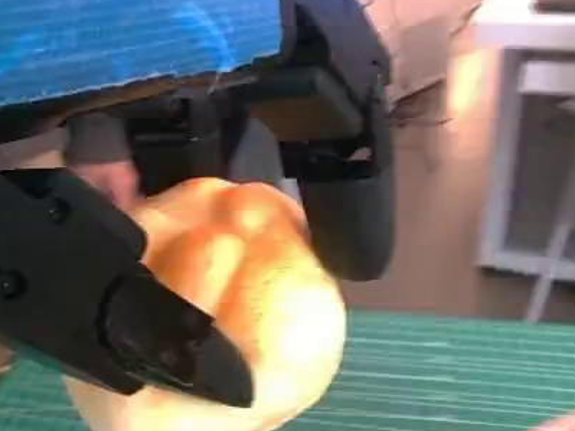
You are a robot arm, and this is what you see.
Question: Compare the point at (433, 117) with the point at (516, 199): which one is closer to the camera?
Answer: the point at (516, 199)

Question: how far is the point at (551, 303) from the point at (399, 408) in real life
[m]
Answer: 1.40 m

Question: I want to know how far the point at (474, 306) is from the point at (329, 244). [m]
Answer: 1.52 m

Question: Need depth of the point at (329, 244) from the camera. [m]
Answer: 0.14 m

Question: Which sits further from the lens, the point at (399, 408) or the point at (551, 303)?
Answer: the point at (551, 303)

Question: Estimate depth: the point at (430, 198). [m]
Answer: 2.13 m

